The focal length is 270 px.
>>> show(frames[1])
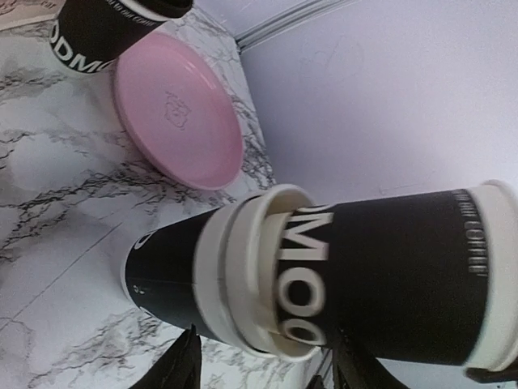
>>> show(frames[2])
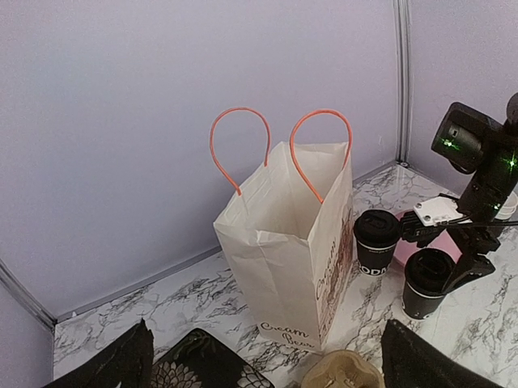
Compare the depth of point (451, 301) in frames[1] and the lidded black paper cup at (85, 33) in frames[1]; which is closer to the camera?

point (451, 301) in frames[1]

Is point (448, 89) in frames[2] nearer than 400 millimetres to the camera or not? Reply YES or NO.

NO

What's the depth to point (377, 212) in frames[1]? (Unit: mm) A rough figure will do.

92 millimetres

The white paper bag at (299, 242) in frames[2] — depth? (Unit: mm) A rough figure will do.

249 millimetres

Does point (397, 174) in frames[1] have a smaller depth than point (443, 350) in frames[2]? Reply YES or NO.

NO

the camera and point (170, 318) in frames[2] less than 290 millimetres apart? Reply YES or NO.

NO

